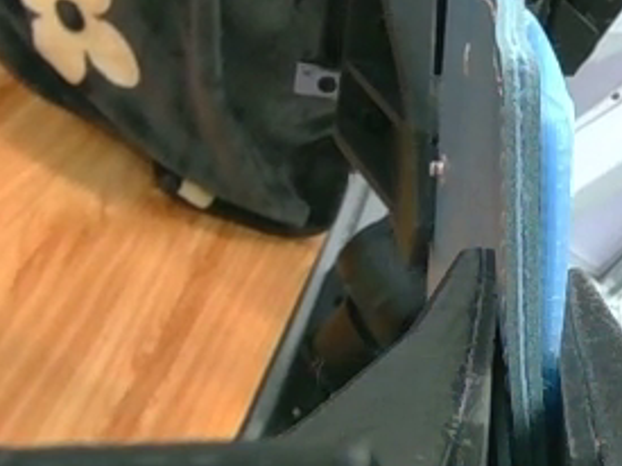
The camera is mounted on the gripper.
If you measured from the camera, would the spot at pixel column 75, row 118 or the spot at pixel column 369, row 10 be closer? Reply in plain English.
=> It's the spot at pixel column 369, row 10.
Is it the spot at pixel column 557, row 333 or the spot at pixel column 68, row 32 that's farther from the camera? Reply in plain English.
=> The more distant is the spot at pixel column 68, row 32.
Out of the spot at pixel column 602, row 270 and the spot at pixel column 222, row 195, which is closer in? Reply in plain English.
=> It looks like the spot at pixel column 222, row 195 is nearer.
